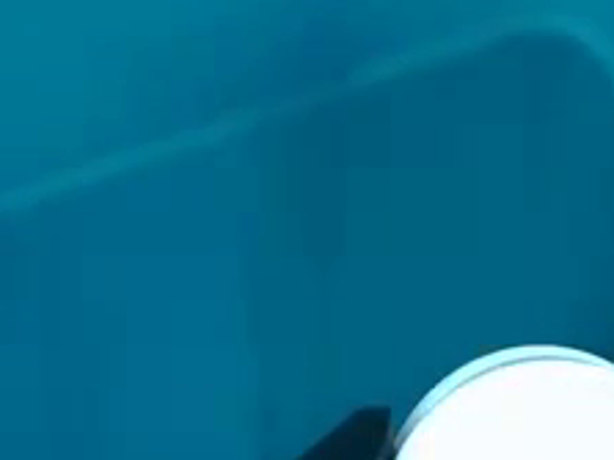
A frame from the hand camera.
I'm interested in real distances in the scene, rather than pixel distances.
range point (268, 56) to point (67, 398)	3.1 in
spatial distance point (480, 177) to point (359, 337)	1.5 in
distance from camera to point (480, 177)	6.6 in
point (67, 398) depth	7.4 in
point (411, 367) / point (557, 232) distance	1.5 in
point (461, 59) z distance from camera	6.8 in
